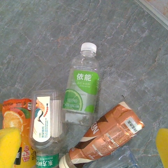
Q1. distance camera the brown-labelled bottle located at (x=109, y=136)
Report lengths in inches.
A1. 8 inches

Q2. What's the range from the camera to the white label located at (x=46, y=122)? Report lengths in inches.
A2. 9 inches

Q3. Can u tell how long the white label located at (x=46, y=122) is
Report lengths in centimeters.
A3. 8 centimeters

